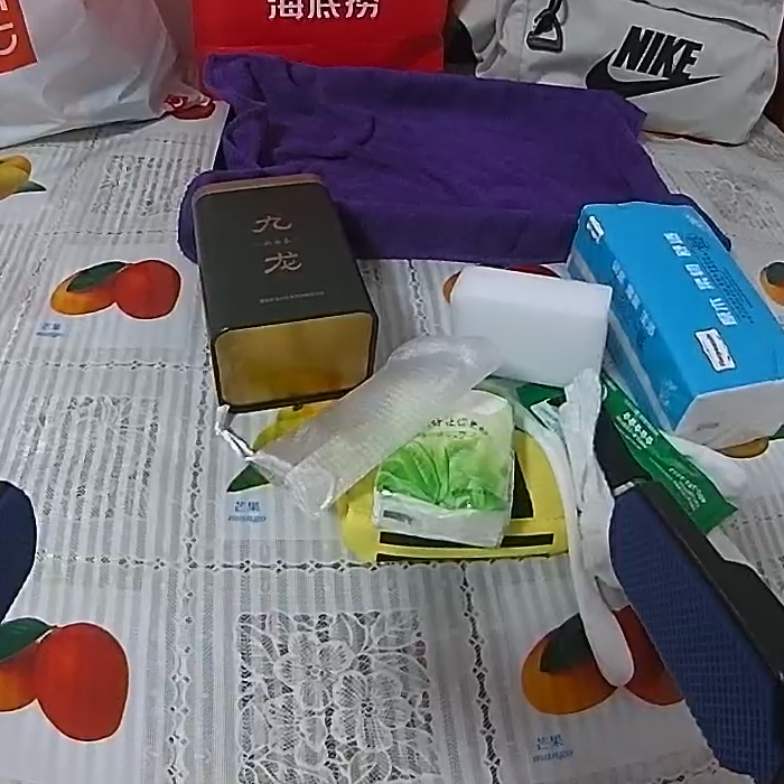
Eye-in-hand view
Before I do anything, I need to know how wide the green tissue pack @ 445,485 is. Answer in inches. Around 2.0 in across.
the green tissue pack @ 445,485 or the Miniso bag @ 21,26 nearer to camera The green tissue pack sits closer.
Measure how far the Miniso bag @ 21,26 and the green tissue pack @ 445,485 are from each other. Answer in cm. That's roughly 43.1 cm.
